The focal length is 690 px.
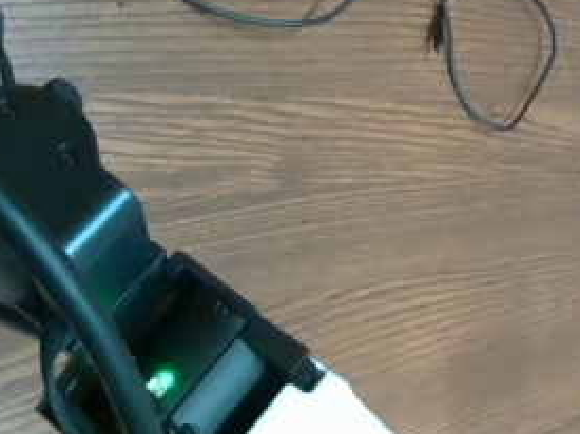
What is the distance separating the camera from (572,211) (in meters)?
0.86

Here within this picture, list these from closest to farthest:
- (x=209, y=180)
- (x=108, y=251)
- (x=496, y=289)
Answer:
1. (x=108, y=251)
2. (x=209, y=180)
3. (x=496, y=289)

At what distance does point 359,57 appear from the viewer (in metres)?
0.61

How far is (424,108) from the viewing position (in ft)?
2.20

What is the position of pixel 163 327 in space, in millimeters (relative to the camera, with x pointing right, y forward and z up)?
(-48, 256, -42)

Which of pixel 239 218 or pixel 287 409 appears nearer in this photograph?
pixel 287 409

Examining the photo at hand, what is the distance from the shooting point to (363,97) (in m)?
0.62

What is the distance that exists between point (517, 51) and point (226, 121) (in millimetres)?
384

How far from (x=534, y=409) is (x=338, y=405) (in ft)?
2.18

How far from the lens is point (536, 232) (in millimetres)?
814

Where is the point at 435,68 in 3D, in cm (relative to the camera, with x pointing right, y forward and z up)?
(13.2, 67.8, 13.9)

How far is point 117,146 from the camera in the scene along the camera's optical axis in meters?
0.46

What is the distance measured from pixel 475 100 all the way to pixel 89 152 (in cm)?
57.8

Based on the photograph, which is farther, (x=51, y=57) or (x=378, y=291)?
(x=378, y=291)

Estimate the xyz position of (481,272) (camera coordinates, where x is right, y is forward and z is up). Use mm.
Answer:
(193, 750, -58)

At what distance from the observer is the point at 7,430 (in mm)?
420

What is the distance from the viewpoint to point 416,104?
2.176 ft

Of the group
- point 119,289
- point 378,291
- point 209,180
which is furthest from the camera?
point 378,291

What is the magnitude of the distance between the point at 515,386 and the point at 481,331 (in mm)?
98

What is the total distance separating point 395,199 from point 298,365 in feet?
1.38

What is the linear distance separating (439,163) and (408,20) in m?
0.14

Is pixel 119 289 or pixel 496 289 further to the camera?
pixel 496 289

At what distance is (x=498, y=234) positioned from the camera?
2.511ft
